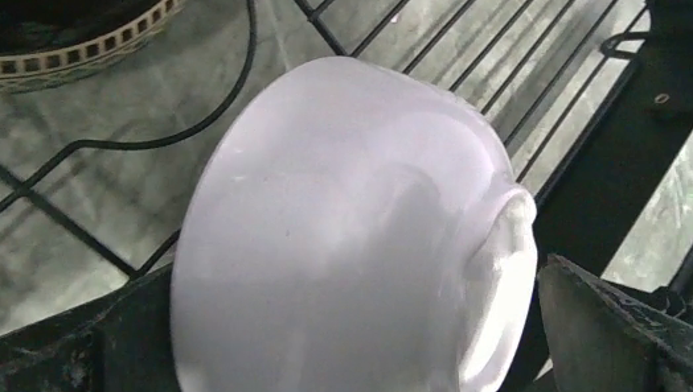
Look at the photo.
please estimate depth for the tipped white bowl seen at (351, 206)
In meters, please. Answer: 0.104 m from the camera.
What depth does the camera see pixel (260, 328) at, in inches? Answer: Close to 4.1 in.
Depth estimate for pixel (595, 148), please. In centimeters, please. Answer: About 23.7 cm from the camera.
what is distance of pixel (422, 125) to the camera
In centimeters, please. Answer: Close to 11.4 cm.
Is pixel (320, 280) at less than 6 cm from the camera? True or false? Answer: False
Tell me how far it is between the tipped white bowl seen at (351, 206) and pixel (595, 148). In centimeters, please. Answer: Around 17.2 cm, point to point.
